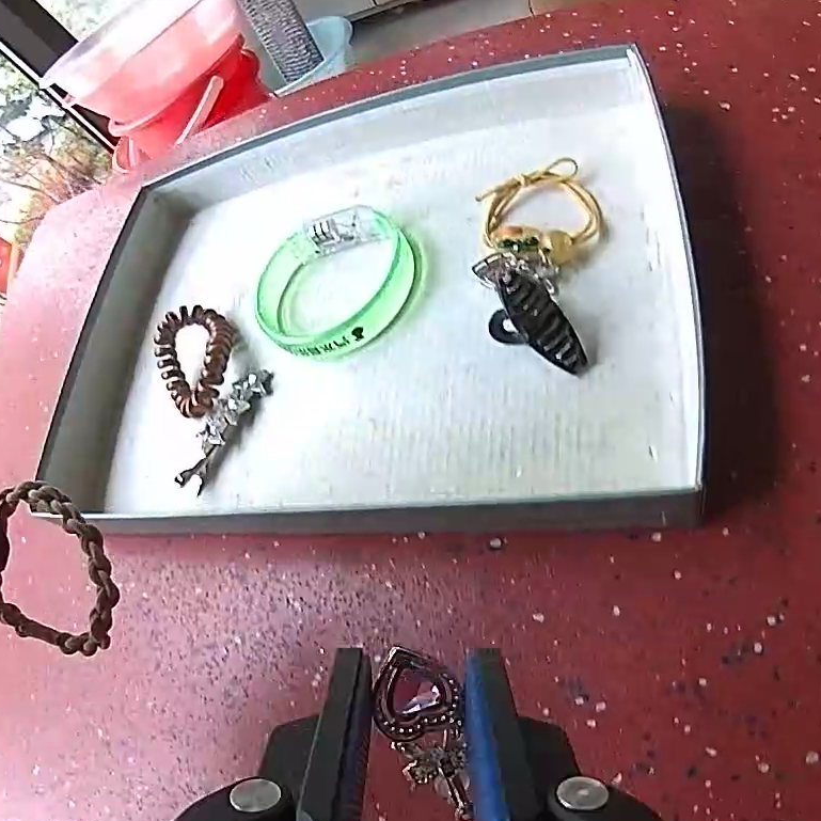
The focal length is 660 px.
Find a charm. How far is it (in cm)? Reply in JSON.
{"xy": [219, 429], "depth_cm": 27.8}
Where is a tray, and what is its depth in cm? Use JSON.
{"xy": [439, 425], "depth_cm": 23.8}
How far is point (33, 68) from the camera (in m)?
0.909
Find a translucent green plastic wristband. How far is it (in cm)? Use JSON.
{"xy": [337, 232], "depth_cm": 27.9}
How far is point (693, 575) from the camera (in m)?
0.188
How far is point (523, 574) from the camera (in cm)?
21.1
